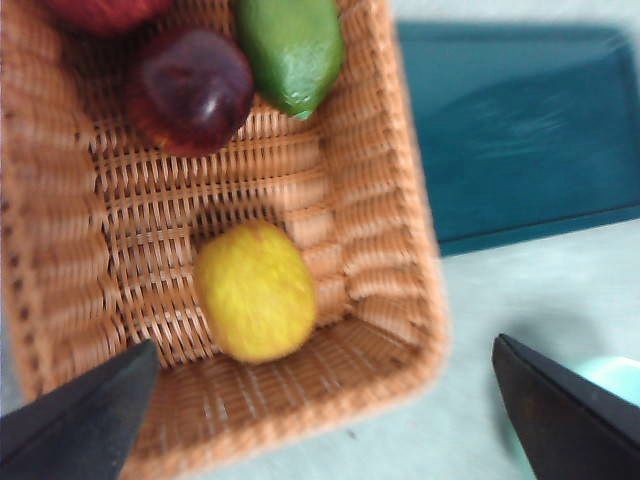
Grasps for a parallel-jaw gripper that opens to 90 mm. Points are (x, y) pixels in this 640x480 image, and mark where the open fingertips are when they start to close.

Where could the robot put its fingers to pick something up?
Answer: [[179, 315], [315, 263]]

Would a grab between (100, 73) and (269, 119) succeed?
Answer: Yes

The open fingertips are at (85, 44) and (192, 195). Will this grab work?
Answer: No

